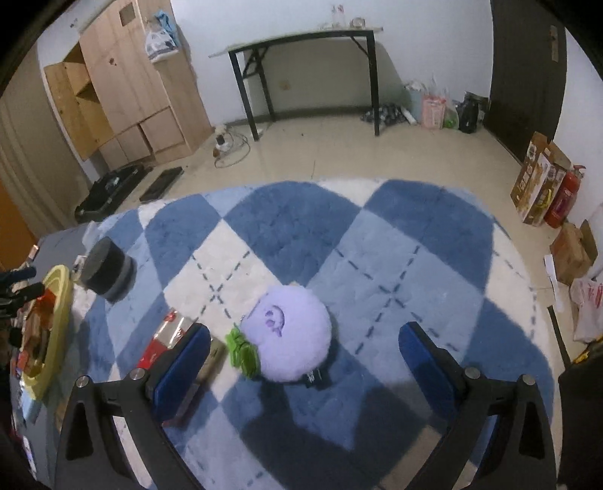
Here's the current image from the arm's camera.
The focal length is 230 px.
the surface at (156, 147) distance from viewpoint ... 5.0 feet.
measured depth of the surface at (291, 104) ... 5.3 feet.
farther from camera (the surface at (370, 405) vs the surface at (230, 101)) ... The surface at (230, 101).
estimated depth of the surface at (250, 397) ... 0.5 feet.
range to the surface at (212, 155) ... 5.0 feet.
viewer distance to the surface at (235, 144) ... 5.1 feet.
